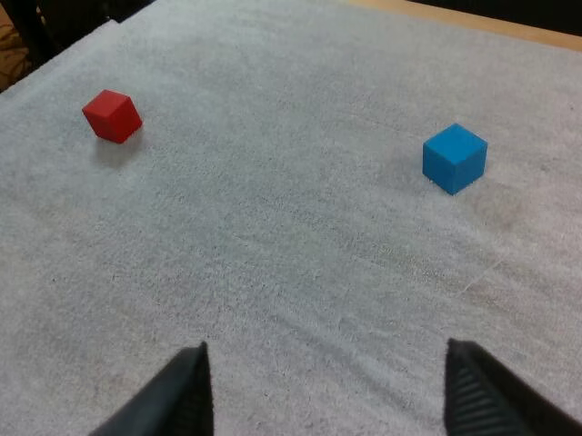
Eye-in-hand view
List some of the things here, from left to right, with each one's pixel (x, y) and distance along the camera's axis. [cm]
- red cube: [113, 115], 60.4 cm
- blue cube: [455, 157], 49.1 cm

